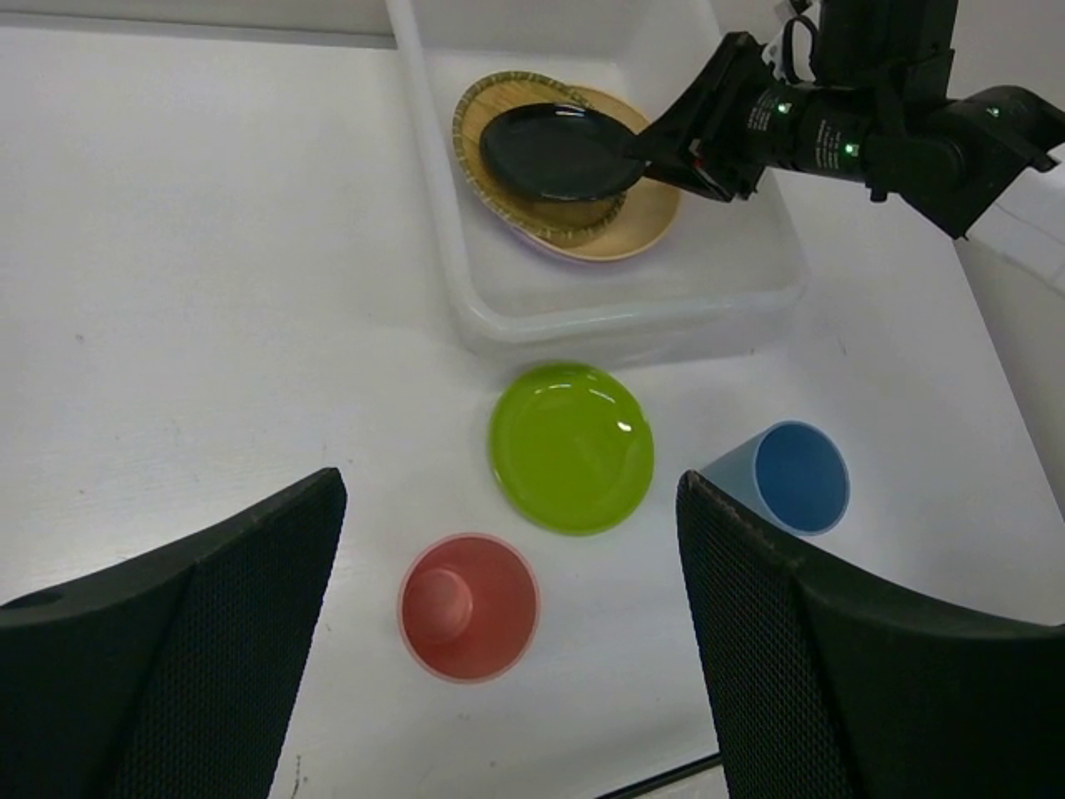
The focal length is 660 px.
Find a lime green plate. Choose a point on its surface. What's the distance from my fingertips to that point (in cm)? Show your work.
Where the fingertips would meet: pixel (505, 479), depth ≈ 14.9 cm
Lime green plate: pixel (571, 445), depth ≈ 56.9 cm
Ahead = object depth - fingertip depth = 56.9 - 14.9 = 42.0 cm
Right of the fingertips ≈ 4.0 cm
Down from the fingertips ≈ 1.8 cm
Straight-line distance = √(ahead² + right² + down²) = √(42.0² + 4.0² + 1.8²) = 42.2 cm
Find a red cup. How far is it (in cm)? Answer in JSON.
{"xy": [468, 595], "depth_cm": 48.0}
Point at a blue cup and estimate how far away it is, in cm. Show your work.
Position in the image: (789, 473)
Opposite edges: (745, 443), (844, 510)
Size in pixels = √((844 - 745)² + (510 - 443)²) = 120 px
Real size ≈ 9.3 cm
Distance from the camera = focal length × real size / size in pixels = 660 × 9.3 / 120 = 51.2 cm
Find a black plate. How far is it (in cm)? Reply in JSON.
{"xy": [549, 150], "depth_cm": 58.4}
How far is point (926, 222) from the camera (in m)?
0.808
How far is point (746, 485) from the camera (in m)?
0.485
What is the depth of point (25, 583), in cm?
43.0
